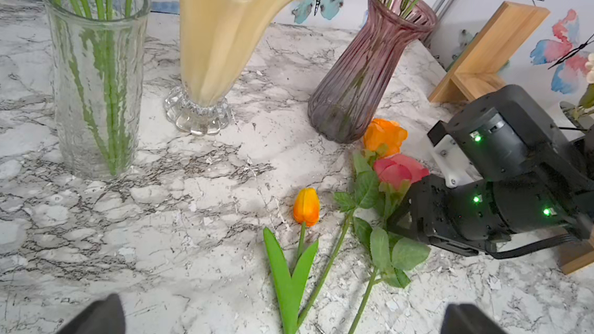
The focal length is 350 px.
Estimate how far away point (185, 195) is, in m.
0.414
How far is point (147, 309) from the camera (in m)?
0.326
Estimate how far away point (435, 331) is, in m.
0.414
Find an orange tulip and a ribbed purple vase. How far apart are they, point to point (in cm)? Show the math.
Orange tulip: pixel (306, 202), depth: about 42.3 cm
Ribbed purple vase: pixel (345, 100), depth: about 51.4 cm
Gap across the image: about 13.4 cm
Depth gap = 51.4 - 42.3 = 9.1 cm
Total distance = sqrt(gap across the image^2 + depth gap^2) = sqrt(13.4^2 + 9.1^2) = 16.2 cm
